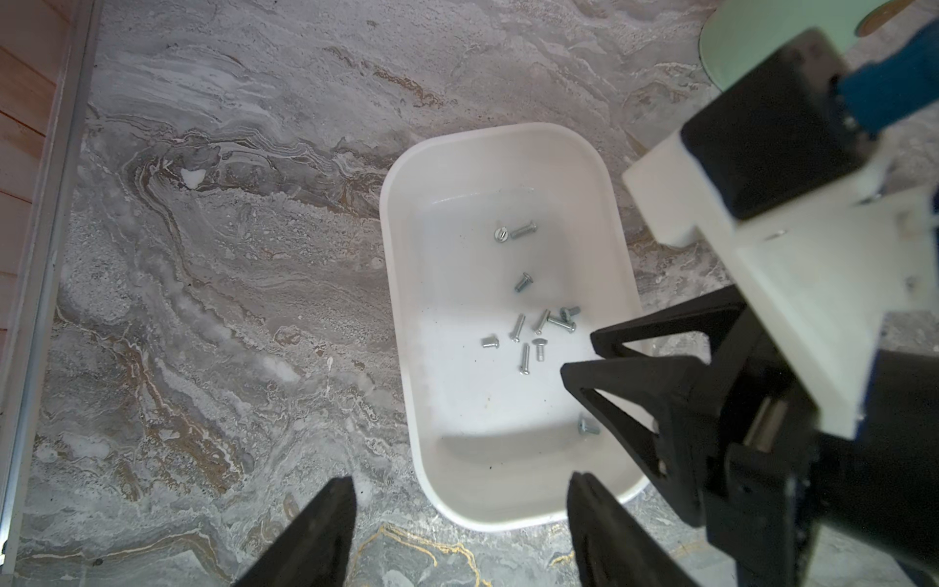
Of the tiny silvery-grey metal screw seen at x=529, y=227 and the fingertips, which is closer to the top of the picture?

the tiny silvery-grey metal screw seen at x=529, y=227

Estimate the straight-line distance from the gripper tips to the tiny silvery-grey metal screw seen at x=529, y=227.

8.9 inches

